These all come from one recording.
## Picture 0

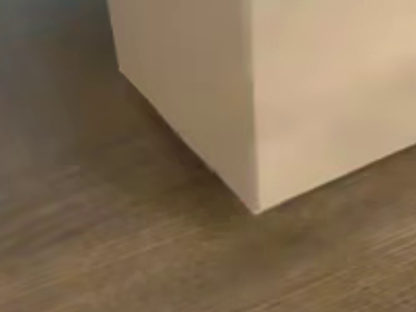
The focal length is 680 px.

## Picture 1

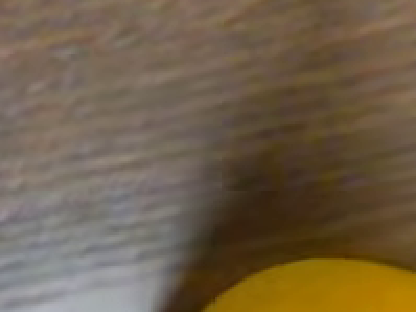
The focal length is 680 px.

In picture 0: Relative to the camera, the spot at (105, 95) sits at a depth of thirty-five centimetres.
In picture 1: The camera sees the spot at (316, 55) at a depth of nine centimetres.
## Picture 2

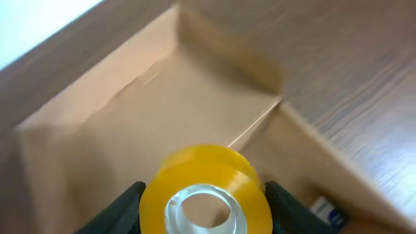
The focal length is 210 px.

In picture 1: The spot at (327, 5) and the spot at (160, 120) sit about three centimetres from each other.
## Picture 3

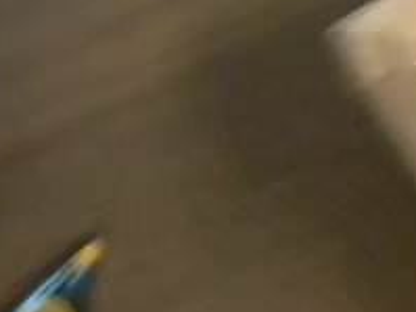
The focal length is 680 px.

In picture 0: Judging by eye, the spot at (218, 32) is twenty-five centimetres from the camera.
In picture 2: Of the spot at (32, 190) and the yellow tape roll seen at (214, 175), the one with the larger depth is the spot at (32, 190).
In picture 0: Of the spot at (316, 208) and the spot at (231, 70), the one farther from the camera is the spot at (316, 208).
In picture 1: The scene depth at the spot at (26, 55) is ten centimetres.
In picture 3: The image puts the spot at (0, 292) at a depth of thirty-eight centimetres.
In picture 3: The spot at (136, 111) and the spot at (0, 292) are twelve centimetres apart.
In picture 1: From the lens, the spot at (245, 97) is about nine centimetres away.
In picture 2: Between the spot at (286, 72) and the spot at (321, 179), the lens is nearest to the spot at (321, 179).
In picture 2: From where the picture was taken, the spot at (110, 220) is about six centimetres away.
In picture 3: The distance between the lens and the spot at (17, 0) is forty-three centimetres.
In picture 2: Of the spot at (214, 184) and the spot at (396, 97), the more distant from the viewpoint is the spot at (396, 97).
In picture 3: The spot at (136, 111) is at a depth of thirty-nine centimetres.
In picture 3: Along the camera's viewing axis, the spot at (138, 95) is thirty-nine centimetres out.
